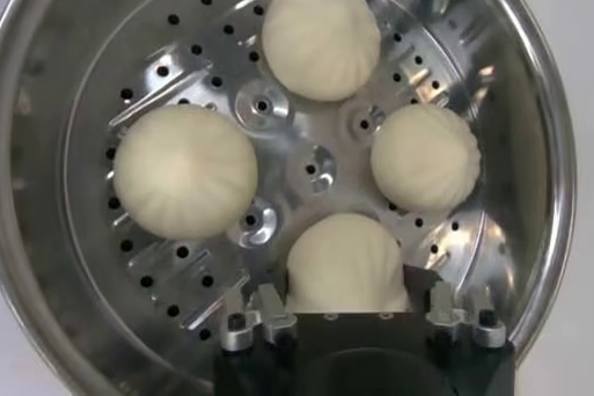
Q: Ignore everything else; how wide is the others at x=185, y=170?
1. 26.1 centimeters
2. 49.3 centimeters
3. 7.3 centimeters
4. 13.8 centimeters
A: 3. 7.3 centimeters
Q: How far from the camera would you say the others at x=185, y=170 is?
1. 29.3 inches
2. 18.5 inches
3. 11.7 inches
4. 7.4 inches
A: 4. 7.4 inches
